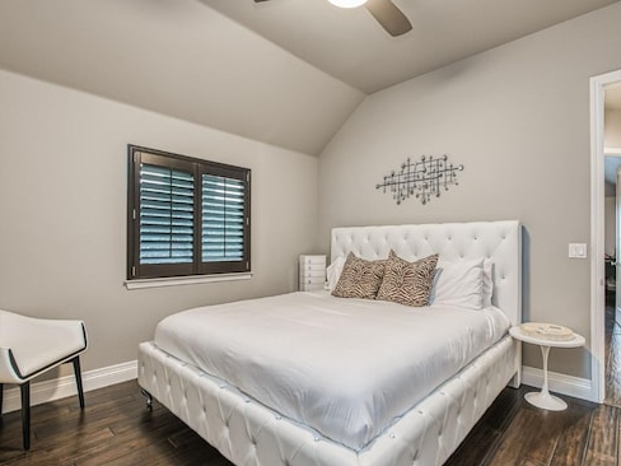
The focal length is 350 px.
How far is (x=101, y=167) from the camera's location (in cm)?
305

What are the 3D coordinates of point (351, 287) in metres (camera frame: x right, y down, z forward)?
(0.38, 0.49, 3.10)

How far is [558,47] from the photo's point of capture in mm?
2652

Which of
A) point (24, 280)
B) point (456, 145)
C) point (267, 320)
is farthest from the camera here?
point (456, 145)

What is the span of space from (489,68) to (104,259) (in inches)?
147

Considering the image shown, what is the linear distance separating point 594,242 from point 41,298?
4.15m

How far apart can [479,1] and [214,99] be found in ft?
7.81

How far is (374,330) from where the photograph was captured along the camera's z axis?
187 cm

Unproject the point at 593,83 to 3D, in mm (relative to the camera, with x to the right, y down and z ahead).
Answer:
(2134, -1125, 2456)

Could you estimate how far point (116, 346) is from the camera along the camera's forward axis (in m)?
3.12

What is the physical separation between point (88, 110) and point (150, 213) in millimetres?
925

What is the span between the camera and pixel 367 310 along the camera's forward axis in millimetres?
2469

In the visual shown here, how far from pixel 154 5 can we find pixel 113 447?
286cm

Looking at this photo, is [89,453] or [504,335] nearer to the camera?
[89,453]

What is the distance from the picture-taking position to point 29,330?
260 centimetres

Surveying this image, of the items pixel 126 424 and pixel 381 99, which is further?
pixel 381 99

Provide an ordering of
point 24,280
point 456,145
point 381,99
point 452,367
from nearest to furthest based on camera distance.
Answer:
point 452,367 < point 24,280 < point 456,145 < point 381,99

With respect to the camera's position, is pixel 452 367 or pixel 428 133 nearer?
pixel 452 367

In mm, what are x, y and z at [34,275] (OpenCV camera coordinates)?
(-2016, 319, 2779)

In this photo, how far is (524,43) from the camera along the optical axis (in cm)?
283

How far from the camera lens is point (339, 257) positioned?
13.1 feet

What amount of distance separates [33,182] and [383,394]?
2903 millimetres

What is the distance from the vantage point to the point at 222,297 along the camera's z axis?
3.78 m
